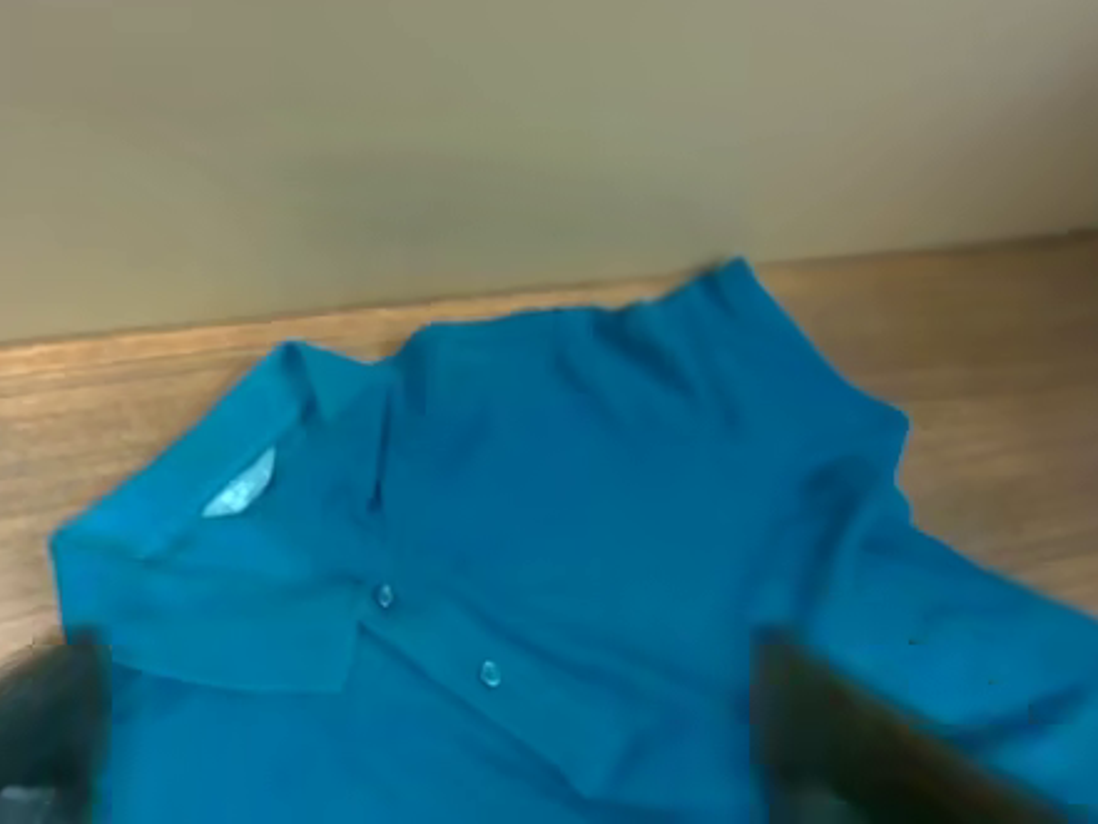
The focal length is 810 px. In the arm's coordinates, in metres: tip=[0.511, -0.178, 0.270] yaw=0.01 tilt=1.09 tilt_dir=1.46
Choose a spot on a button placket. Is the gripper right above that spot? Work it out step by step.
Button placket: pixel (431, 638)
Where the gripper would land: below the picture
Error right in the picture ≈ 0.065 m
Error up in the picture ≈ 0.093 m
Picture right, in the arm's axes = (cos(yaw), sin(yaw)) = (cos(0.01), sin(0.01)) = (1.000, 0.010)
Picture up, in the arm's axes = (-sin(yaw), cos(yaw)) = (-0.010, 1.000)
Move = error right × picture right + error up × picture up = 0.065 × (1.000, 0.010) + 0.093 × (-0.010, 1.000) = (0.064, 0.094) m
New position = tip + move = (0.511, -0.178) + (0.064, 0.094) = (0.575, -0.084) m
Distance to move = √(0.064² + 0.094²) = 0.114 m
Lined up (within 0.02 m)? 0.114 ≥ 0.02, so no
